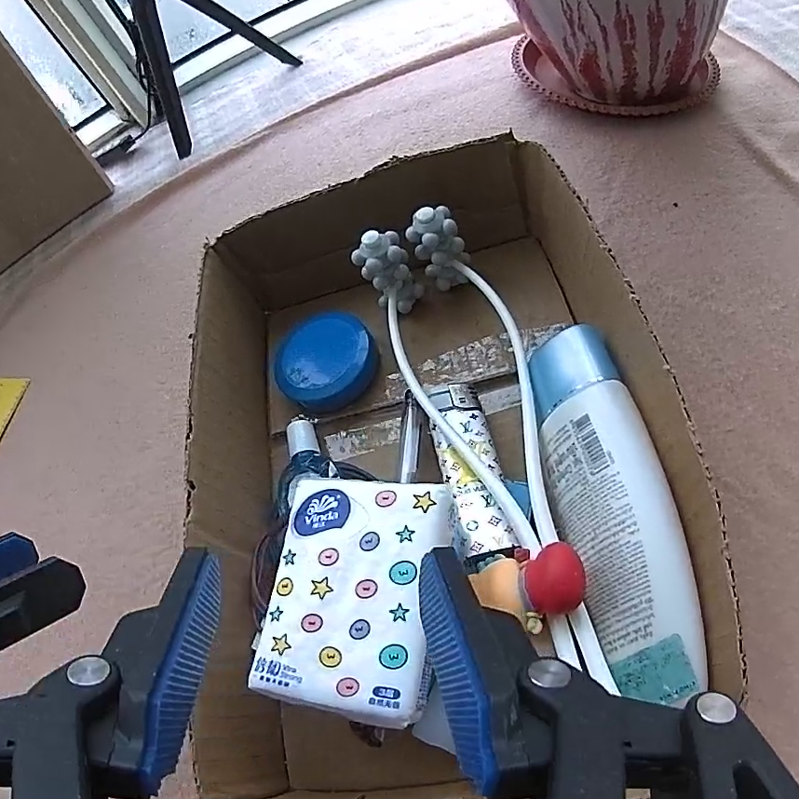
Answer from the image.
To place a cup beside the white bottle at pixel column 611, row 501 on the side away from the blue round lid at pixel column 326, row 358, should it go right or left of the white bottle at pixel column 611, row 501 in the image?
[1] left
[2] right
2
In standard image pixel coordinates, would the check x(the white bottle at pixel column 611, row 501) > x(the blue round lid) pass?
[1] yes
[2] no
1
